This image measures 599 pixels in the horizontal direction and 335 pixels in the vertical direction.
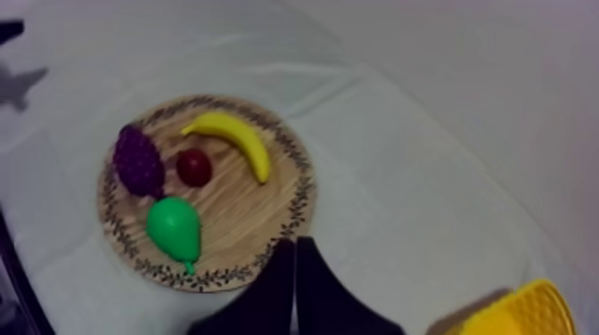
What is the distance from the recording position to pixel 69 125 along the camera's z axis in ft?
1.468

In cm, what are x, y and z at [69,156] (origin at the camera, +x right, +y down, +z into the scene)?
(-35.5, -1.8, 42.4)

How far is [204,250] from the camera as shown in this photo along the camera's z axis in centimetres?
40.1

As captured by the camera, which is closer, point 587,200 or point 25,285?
point 25,285

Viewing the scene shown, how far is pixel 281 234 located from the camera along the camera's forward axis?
426 mm

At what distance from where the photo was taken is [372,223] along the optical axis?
0.473 metres

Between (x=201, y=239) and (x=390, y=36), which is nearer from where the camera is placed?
(x=201, y=239)

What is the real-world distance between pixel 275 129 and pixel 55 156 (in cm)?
34.5

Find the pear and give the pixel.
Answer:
(174, 227)

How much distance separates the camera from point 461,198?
526mm

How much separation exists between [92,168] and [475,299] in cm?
58.5

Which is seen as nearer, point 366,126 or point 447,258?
point 447,258

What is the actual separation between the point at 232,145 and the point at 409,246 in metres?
0.289

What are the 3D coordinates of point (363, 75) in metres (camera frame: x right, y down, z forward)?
(0.099, -0.173, 0.620)

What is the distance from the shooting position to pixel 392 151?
54.3 centimetres

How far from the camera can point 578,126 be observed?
0.427 m

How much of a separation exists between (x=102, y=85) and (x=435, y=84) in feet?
1.910

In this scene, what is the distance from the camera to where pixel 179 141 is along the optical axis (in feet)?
1.559
